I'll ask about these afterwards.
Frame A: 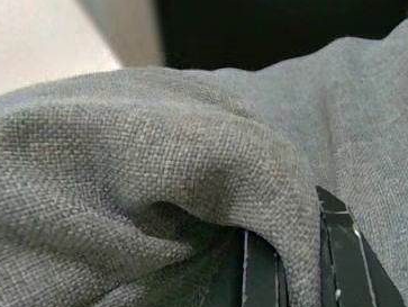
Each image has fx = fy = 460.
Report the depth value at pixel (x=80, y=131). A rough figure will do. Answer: about 0.08 meters
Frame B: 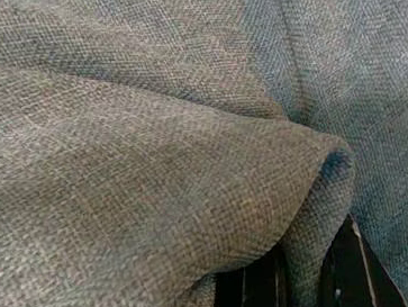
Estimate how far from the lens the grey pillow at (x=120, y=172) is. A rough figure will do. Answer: about 0.07 meters
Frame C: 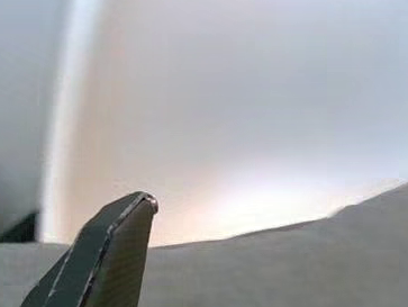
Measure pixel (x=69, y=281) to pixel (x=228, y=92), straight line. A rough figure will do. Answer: about 0.27 meters
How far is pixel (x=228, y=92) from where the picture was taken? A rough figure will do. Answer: about 0.34 meters
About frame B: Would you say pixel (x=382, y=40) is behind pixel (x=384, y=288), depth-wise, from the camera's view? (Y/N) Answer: Y
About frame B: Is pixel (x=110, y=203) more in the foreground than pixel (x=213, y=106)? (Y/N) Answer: Y
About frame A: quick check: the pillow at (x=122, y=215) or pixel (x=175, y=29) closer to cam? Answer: the pillow at (x=122, y=215)
